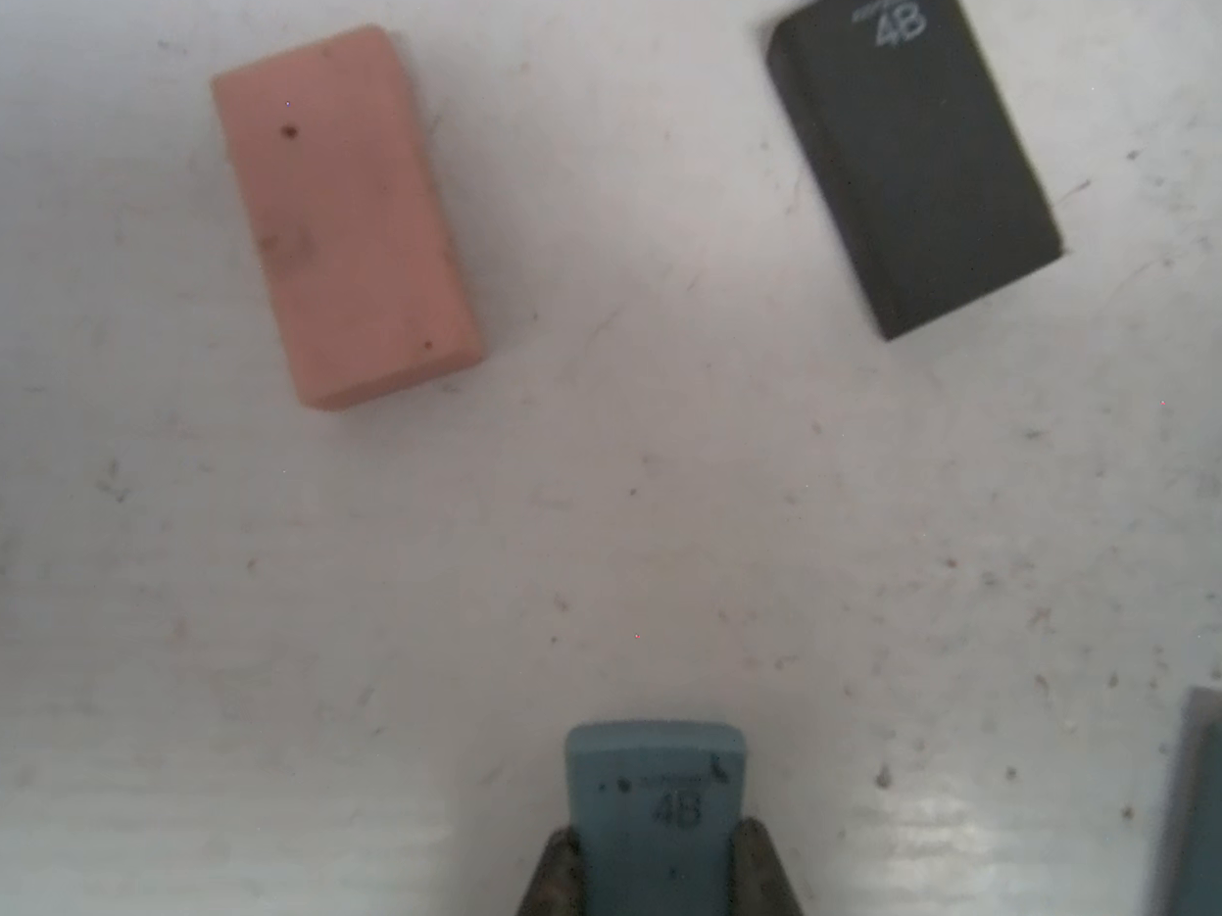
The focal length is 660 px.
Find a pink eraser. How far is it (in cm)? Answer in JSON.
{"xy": [317, 113], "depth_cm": 8.9}
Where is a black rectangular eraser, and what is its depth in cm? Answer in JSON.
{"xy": [879, 72], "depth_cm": 8.9}
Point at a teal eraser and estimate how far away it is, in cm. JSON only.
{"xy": [658, 778], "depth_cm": 9.0}
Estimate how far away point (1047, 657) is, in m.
0.10
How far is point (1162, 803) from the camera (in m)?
0.10
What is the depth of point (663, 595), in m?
0.10
